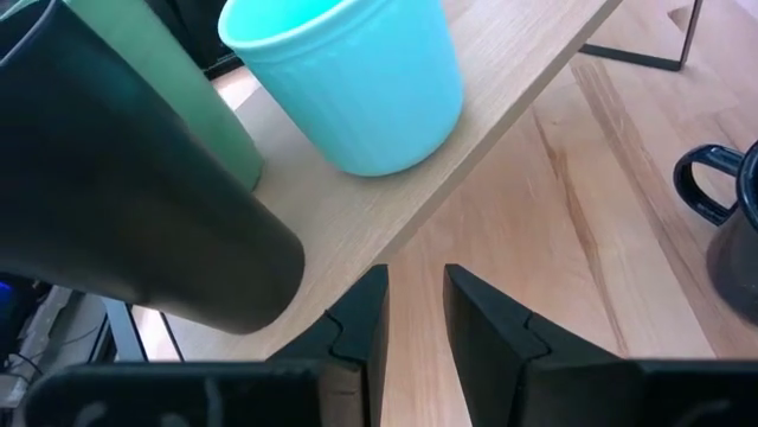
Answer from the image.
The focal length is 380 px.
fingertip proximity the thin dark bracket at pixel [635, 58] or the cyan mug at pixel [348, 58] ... The cyan mug
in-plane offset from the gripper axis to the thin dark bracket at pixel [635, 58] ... Right by 223mm, up by 74mm
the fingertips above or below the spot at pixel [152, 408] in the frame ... Above
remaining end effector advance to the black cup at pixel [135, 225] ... 14mm
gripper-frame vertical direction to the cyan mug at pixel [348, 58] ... Up
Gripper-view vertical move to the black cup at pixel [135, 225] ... Up
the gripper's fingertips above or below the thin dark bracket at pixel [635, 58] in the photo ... Below
